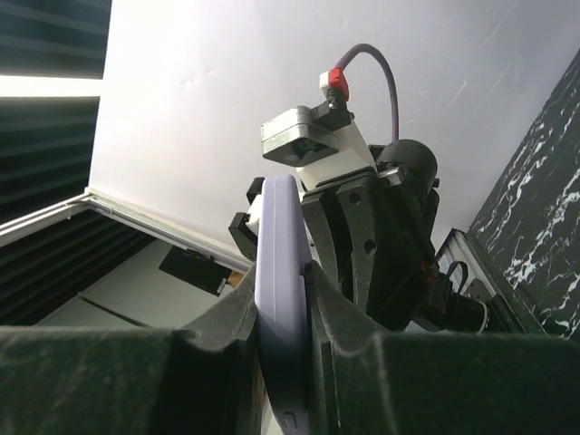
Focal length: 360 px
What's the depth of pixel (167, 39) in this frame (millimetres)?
Somewhere near 806mm.

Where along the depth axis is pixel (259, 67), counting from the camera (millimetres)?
Pixel (259, 67) sits about 787mm away.

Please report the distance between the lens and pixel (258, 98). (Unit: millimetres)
Roughly 810mm from the viewpoint.

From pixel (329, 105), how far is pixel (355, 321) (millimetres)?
It's about 168mm.

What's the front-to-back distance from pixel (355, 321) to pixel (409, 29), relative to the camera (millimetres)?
616mm.

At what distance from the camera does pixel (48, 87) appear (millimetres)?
2054mm, roughly.

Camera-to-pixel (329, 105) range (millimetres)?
About 222mm.

